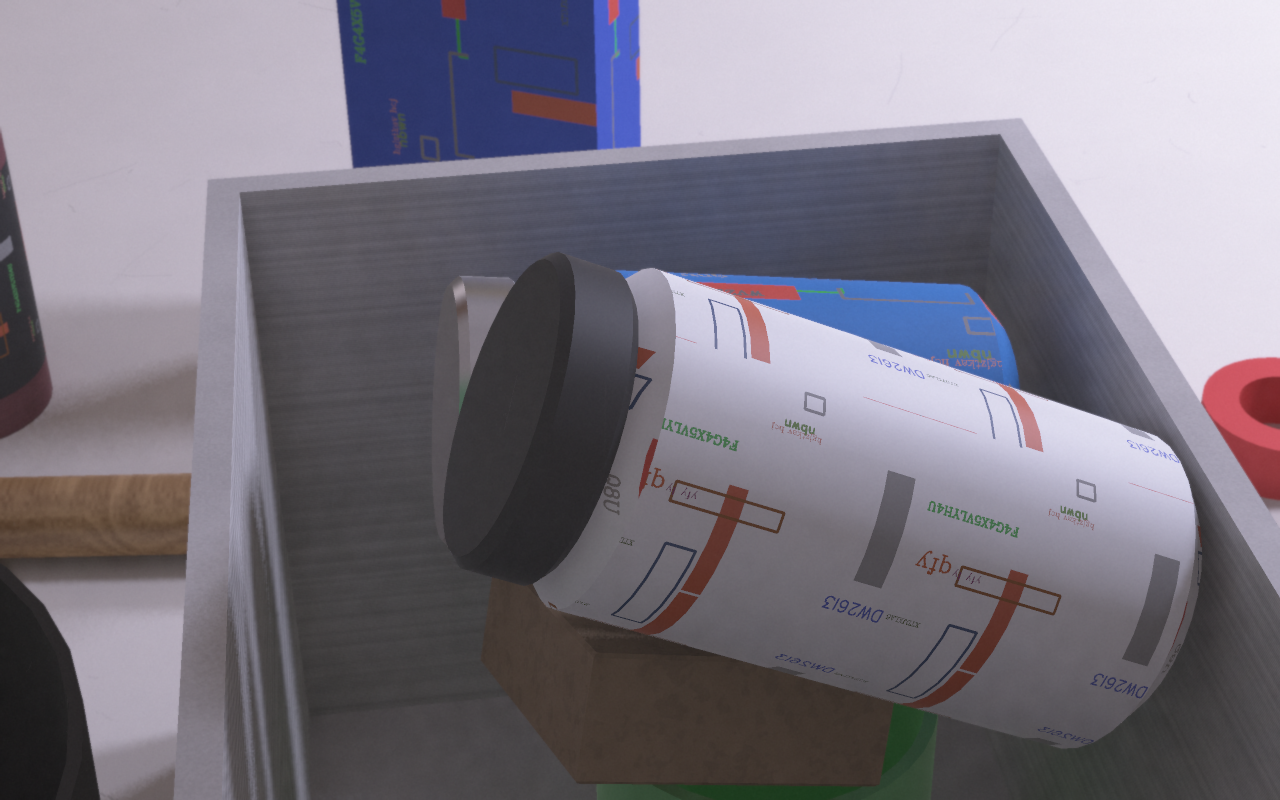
distance the jar at (x=820, y=504) to pixel (x=646, y=714) (inches): 2.8
distance pixel (x=335, y=98) to pixel (x=973, y=731) (inches): 18.1
distance pixel (x=41, y=392) to pixel (x=70, y=736) (inches): 12.5
distance pixel (x=832, y=117) to pixel (x=813, y=196) (inches): 15.2
estimated depth of pixel (x=813, y=196) (inches): 20.8
